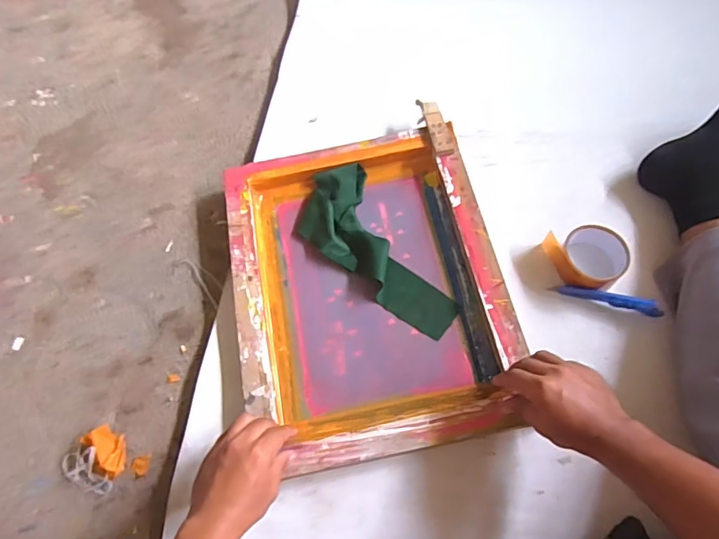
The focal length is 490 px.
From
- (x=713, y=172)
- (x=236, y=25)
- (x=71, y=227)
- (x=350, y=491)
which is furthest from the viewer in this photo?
(x=236, y=25)

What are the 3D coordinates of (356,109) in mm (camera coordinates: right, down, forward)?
(-5, -281, 854)

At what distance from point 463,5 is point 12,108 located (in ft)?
2.811

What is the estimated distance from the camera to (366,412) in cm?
62.4

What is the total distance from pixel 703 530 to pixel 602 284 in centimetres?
33.6

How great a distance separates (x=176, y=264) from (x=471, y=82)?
570 millimetres

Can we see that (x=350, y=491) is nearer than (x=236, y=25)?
Yes

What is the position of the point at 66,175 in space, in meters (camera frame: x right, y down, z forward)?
(-0.502, -0.161, 0.843)

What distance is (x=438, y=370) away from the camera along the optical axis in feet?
2.138

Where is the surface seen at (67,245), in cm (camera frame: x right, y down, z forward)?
(-46.3, -3.8, 77.8)

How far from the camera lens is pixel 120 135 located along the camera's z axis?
0.846m

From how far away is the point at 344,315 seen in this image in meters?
0.697

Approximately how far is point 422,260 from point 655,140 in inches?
15.66

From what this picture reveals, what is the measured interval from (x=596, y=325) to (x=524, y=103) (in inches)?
15.01

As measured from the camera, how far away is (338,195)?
0.740 metres

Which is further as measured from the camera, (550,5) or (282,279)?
(550,5)

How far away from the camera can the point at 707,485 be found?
0.387 meters

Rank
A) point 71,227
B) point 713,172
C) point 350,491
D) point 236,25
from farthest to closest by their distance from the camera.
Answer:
1. point 236,25
2. point 71,227
3. point 713,172
4. point 350,491

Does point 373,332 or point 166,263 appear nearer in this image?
point 373,332

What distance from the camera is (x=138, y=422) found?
66.9cm

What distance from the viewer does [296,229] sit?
746mm

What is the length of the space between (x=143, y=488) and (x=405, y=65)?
0.775m

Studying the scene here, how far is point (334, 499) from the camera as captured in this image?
593 mm
